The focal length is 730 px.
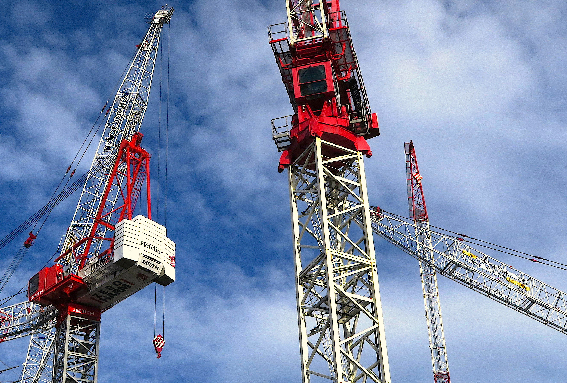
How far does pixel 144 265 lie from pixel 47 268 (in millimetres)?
14316

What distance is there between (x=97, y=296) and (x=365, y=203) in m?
42.8

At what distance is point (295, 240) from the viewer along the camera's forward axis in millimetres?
40219

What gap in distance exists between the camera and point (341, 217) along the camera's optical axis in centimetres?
4328

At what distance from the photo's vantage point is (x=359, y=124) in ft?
143

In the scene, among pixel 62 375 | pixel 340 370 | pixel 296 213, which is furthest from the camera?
pixel 62 375

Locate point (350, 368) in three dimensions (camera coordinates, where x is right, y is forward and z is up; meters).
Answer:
(3.32, 36.22, -8.79)

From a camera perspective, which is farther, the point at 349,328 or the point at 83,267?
the point at 83,267

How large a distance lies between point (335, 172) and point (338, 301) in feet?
28.3

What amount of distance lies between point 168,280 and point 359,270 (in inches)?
1512

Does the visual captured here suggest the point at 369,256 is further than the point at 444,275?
No

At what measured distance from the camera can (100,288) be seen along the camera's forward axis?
73.4 metres

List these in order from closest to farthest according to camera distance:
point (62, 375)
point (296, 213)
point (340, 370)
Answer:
point (340, 370)
point (296, 213)
point (62, 375)

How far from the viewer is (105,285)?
239ft

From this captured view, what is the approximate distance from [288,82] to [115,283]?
34846mm

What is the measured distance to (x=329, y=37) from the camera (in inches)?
1764

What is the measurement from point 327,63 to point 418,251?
37.6 meters

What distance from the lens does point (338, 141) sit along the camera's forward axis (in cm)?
4219

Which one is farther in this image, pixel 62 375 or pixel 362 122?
pixel 62 375

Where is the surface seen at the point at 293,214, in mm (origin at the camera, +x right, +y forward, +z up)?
(591, 41062, -1291)

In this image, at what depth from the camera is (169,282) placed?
242 ft

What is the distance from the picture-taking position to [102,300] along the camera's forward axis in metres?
75.6

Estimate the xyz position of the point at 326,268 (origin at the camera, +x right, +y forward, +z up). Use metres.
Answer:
(2.17, 36.94, -3.92)
